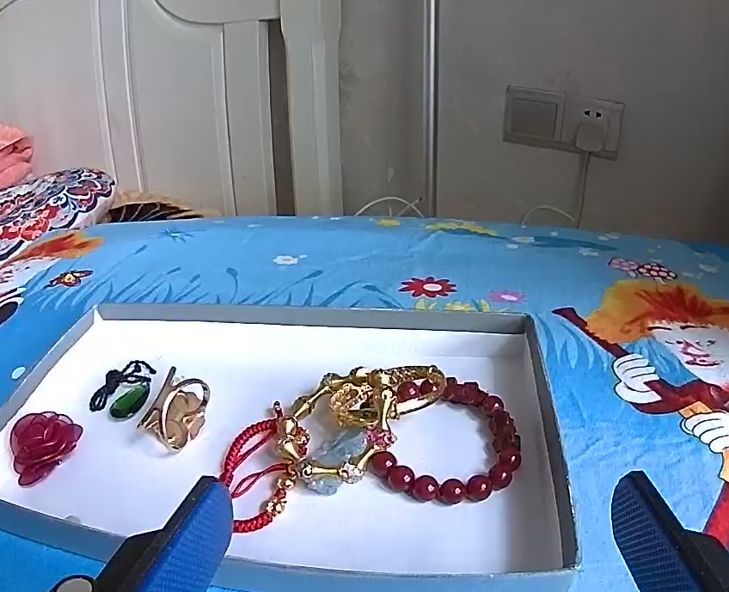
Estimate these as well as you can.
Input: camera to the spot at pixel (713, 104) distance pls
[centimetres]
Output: roughly 61.6 cm
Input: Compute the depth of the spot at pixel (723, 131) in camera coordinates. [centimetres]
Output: roughly 62.5 cm
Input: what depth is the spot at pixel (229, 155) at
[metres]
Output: roughly 0.912 m
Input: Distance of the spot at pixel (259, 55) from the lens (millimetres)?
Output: roughly 805 mm
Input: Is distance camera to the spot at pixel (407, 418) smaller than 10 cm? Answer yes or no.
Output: no
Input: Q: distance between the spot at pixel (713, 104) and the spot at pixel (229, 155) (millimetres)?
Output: roughly 796 mm
